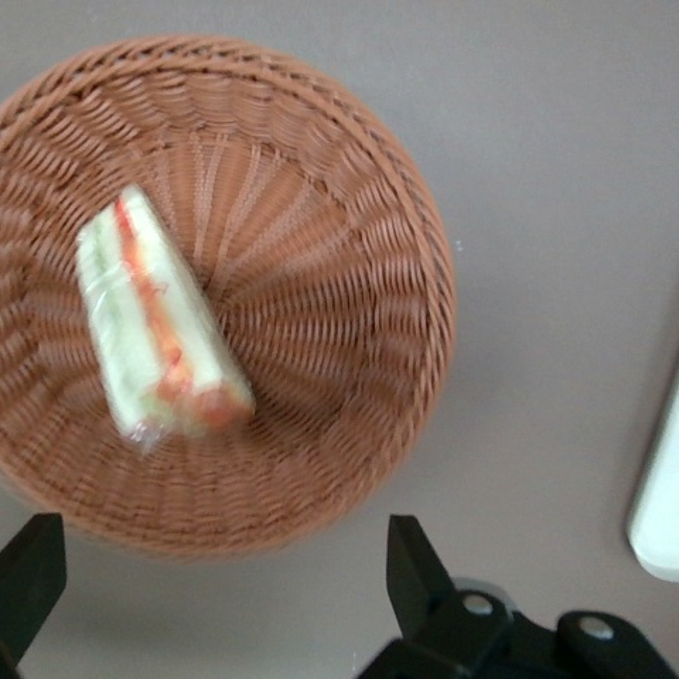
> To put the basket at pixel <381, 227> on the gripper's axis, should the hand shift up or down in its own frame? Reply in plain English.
For pointing at the basket at pixel <381, 227>, the required vertical shift in the end effector's frame is up.
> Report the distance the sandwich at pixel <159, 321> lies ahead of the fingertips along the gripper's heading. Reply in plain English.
The along-axis distance from the fingertips to the sandwich at pixel <159, 321> works out to 9.9 centimeters.
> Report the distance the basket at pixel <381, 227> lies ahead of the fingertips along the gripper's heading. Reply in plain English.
The along-axis distance from the fingertips to the basket at pixel <381, 227> works out to 16.7 centimeters.
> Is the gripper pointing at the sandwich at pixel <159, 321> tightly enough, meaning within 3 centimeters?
no
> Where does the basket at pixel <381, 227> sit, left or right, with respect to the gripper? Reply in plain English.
The basket at pixel <381, 227> is positioned to the gripper's right.
